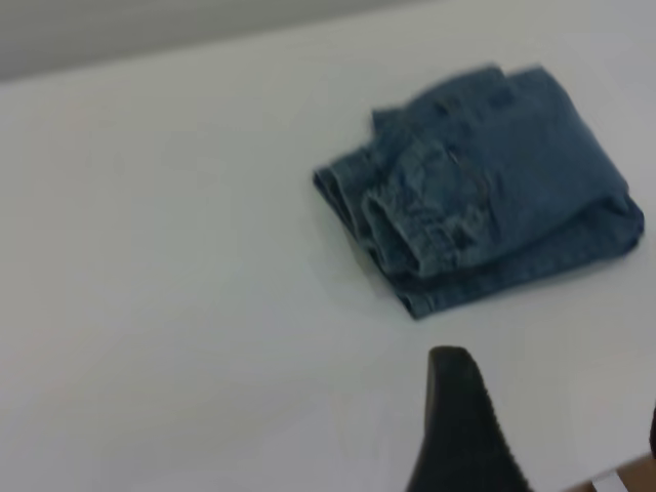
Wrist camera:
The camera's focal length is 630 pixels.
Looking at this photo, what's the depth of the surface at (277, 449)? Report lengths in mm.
around 489 mm
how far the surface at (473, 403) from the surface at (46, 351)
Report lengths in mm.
around 498 mm
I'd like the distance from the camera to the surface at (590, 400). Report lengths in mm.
around 525 mm
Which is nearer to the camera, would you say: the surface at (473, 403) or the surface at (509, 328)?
the surface at (473, 403)
